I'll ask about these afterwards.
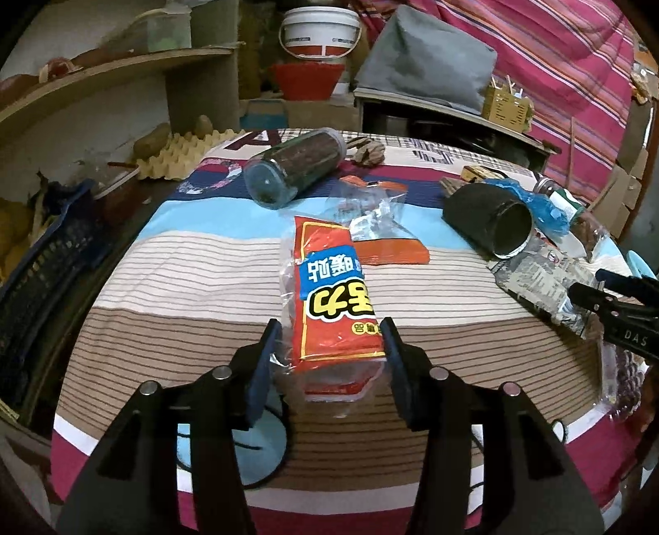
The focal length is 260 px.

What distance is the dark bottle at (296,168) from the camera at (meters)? 0.232 m.
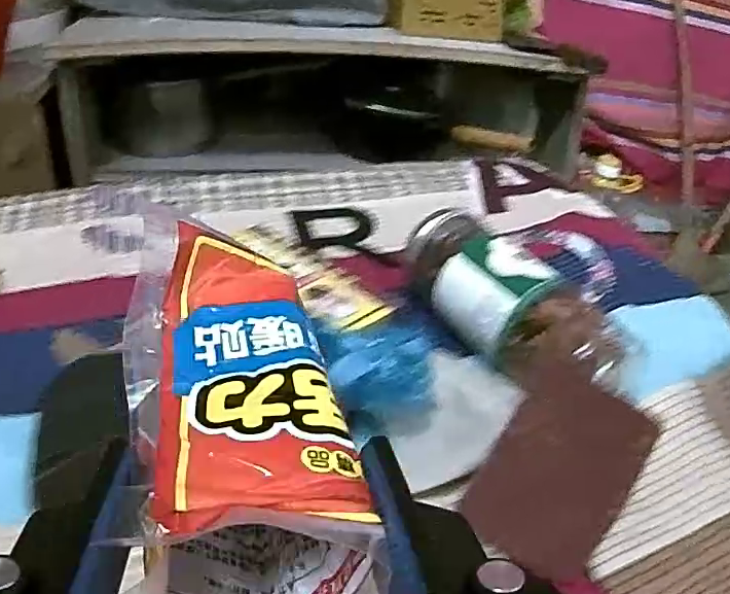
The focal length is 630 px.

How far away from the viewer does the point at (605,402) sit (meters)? 0.259 m.
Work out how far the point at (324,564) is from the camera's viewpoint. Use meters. 0.112 m.
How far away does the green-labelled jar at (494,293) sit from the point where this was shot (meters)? 0.322 m.
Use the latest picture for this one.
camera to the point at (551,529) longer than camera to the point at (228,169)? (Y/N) N.
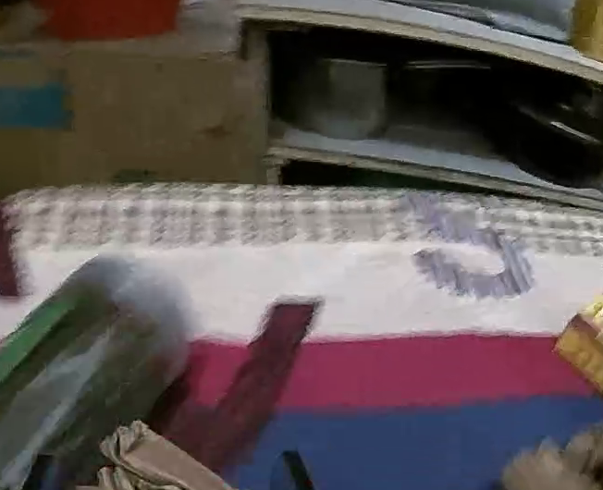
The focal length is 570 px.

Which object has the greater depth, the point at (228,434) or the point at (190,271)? The point at (190,271).
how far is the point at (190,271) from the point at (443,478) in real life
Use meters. 0.158 m.
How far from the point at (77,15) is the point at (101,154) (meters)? 0.172 m.
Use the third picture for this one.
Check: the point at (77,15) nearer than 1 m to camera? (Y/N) Y.
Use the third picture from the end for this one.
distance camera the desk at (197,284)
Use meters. 0.167 m.
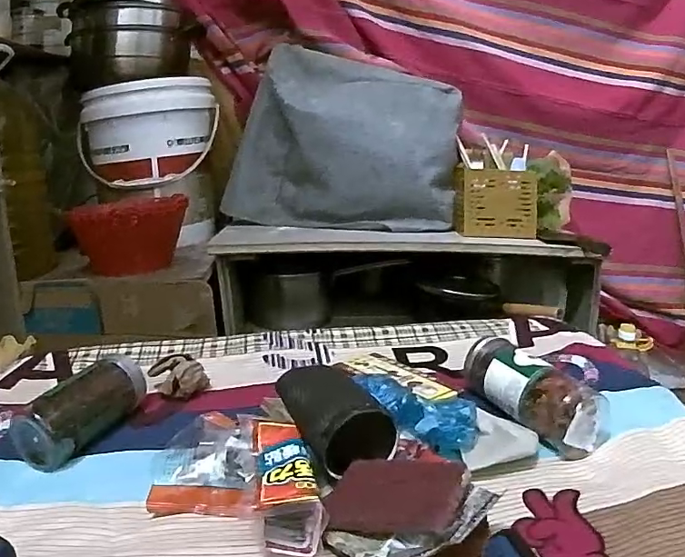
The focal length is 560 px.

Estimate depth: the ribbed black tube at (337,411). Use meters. 0.357 m.
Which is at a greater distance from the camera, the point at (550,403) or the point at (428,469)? The point at (550,403).
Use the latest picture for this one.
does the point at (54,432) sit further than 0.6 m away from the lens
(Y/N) N.
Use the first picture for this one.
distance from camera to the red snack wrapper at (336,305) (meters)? 0.115 m.
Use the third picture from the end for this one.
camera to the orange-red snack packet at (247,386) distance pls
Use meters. 0.119 m.
